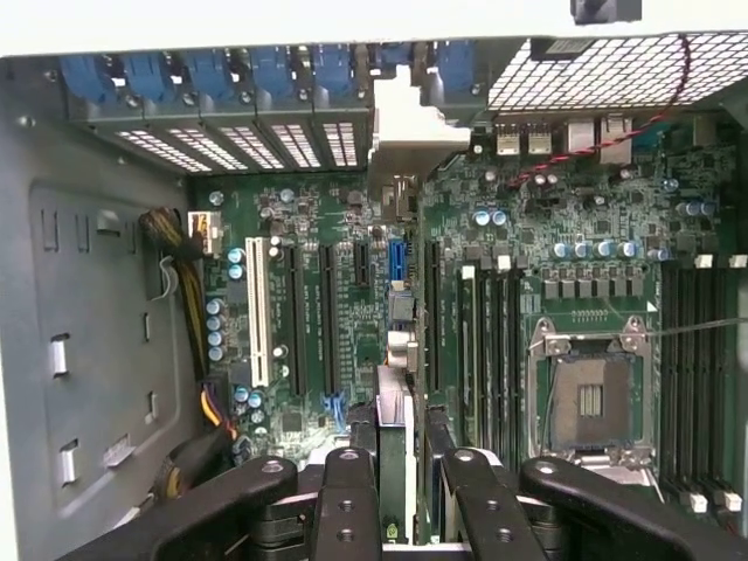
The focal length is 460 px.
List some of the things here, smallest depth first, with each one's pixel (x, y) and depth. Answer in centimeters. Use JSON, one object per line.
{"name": "black plastic part", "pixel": [153, 535], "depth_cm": 7.6}
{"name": "black plastic part", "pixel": [637, 526], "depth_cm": 8.1}
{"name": "black plastic part", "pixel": [347, 514], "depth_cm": 8.1}
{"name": "red wire", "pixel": [685, 43], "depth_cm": 14.9}
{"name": "black cable bundle", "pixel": [161, 226], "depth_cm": 20.4}
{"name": "black plastic part", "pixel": [361, 254], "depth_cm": 26.4}
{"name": "black plastic part", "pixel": [433, 248], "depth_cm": 26.5}
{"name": "black plastic part", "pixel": [327, 263], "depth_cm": 26.7}
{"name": "black plastic part", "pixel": [296, 357], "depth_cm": 27.3}
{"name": "green computer motherboard", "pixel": [542, 293], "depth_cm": 27.4}
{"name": "black plastic part", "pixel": [496, 355], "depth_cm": 27.5}
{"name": "black plastic part", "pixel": [511, 450], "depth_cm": 27.9}

